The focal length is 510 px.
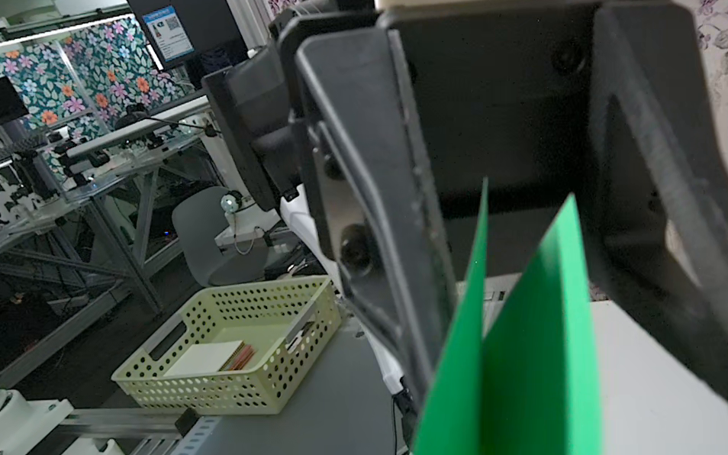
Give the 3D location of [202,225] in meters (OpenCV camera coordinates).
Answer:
(-0.497, -0.008, 1.775)

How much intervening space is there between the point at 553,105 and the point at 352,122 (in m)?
0.054

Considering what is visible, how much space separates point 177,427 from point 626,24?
818 mm

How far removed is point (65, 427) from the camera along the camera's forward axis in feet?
3.068

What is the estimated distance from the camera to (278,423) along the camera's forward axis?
73.1 cm

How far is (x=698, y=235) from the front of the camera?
3.48 inches

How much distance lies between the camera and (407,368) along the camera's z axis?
98 millimetres

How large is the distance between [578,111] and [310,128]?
69mm

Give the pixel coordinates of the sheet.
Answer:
(505, 434)

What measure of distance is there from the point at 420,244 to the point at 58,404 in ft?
3.416

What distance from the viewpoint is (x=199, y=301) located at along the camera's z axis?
39.11 inches

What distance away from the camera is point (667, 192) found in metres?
0.097

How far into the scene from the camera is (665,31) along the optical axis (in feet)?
0.355

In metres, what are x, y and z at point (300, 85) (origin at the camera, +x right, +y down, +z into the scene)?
(-0.014, -0.032, 0.127)

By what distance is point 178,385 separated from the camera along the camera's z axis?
81.0 centimetres
